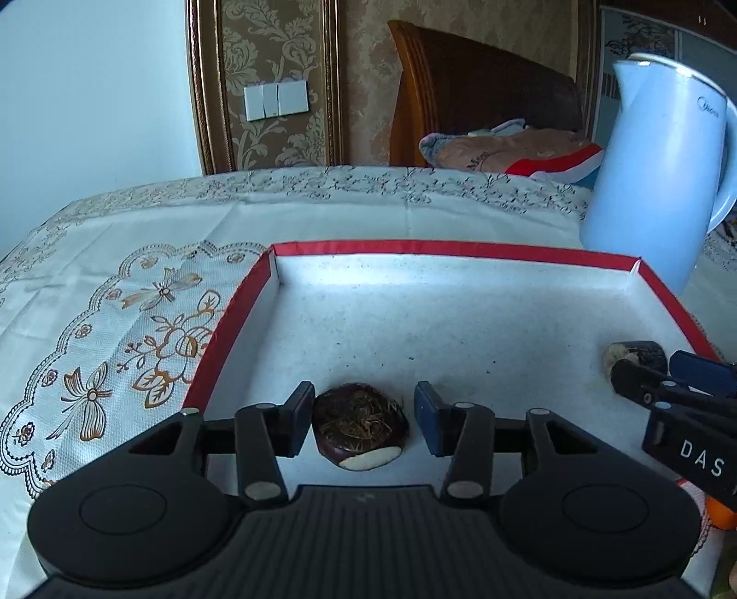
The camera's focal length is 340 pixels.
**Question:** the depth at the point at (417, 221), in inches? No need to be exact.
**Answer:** Roughly 14 in from the viewpoint.

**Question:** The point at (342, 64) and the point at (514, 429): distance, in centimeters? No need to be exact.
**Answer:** roughly 104 cm

